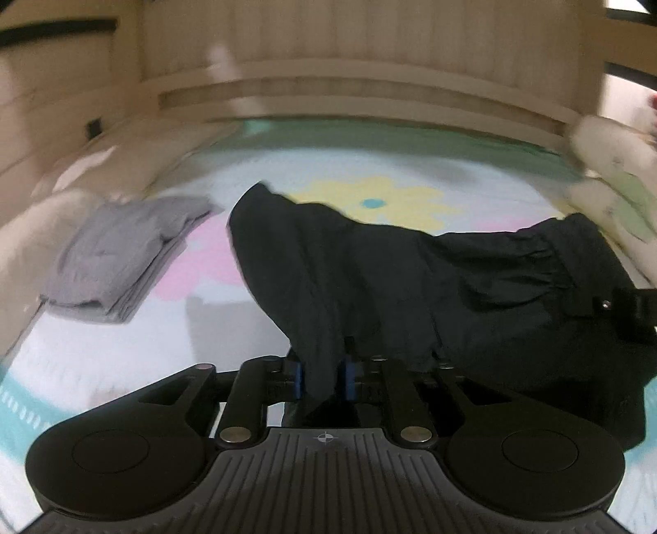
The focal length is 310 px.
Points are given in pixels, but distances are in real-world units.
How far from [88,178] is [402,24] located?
1.10 meters

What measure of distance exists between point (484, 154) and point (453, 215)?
1.810ft

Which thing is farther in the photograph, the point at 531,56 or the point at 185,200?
the point at 531,56

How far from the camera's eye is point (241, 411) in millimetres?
69

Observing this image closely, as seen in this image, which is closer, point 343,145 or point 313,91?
point 343,145

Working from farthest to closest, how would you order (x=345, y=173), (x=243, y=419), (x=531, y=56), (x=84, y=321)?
(x=531, y=56) → (x=345, y=173) → (x=84, y=321) → (x=243, y=419)

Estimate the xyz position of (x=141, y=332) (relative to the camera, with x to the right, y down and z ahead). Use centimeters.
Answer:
(-22.2, 6.9, 31.4)

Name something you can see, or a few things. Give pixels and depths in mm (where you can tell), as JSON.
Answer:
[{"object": "folded grey garment", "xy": [118, 254], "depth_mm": 373}, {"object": "bed", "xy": [123, 353], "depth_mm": 287}, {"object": "black pants", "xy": [411, 288]}]

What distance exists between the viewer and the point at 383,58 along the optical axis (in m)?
0.88

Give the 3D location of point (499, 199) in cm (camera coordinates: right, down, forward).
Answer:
(40.3, -17.7, 61.6)

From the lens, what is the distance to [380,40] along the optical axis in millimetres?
838

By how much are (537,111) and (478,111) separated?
27.6 centimetres

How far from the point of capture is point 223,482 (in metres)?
0.04

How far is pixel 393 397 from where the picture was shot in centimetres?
7.3

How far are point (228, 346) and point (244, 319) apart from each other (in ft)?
0.14

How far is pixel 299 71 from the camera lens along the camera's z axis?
2.939 ft

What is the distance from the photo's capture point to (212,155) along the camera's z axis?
2.621 feet

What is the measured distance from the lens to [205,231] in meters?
0.48
